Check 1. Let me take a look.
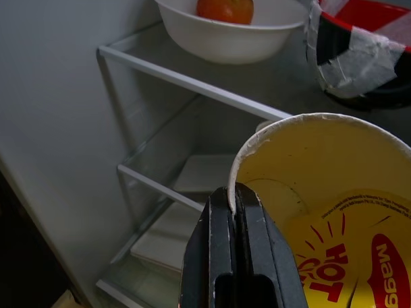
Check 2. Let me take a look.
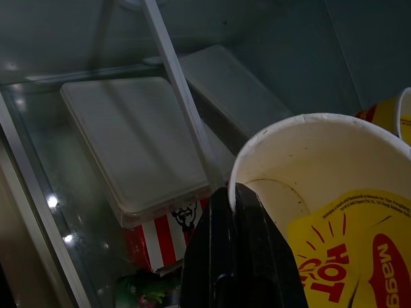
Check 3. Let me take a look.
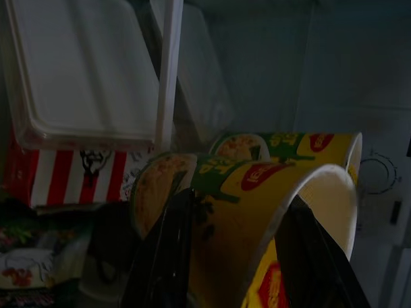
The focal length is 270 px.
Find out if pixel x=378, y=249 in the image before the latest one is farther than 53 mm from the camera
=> yes
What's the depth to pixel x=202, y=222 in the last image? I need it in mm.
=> 95
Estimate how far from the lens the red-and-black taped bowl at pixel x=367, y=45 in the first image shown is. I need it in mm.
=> 189
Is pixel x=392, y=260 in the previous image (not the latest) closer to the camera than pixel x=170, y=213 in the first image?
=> yes
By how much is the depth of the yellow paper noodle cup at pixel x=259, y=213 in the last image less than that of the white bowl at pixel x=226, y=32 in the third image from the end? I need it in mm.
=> 148
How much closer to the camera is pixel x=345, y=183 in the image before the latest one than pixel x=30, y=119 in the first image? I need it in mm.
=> 121
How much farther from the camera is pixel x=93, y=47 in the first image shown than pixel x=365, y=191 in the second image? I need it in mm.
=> 158
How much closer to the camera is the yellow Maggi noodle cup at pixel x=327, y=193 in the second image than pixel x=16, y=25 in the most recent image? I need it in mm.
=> 79
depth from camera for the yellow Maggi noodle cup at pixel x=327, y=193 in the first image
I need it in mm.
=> 142
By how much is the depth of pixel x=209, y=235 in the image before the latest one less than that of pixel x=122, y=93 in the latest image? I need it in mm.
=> 212
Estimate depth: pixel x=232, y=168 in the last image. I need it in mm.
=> 109
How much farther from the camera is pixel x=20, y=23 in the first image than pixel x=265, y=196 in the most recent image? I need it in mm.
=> 122
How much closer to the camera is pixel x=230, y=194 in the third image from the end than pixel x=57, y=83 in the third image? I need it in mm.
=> 141
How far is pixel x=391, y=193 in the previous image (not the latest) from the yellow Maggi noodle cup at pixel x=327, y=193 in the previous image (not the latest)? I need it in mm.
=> 35
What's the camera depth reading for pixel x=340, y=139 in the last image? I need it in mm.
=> 151
